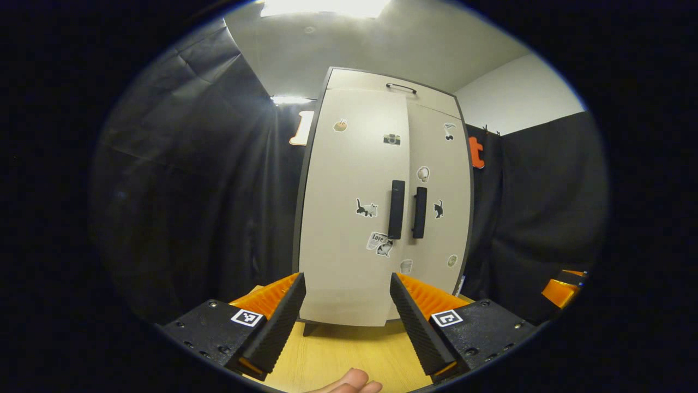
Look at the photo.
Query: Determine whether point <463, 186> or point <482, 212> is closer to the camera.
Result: point <463, 186>
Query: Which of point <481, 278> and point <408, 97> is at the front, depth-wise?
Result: point <408, 97>
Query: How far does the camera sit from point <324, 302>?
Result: 36.7 cm
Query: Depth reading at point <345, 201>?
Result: 39.9 cm
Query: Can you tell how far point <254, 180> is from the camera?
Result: 92.6 cm
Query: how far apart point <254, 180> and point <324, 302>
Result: 85.4 cm
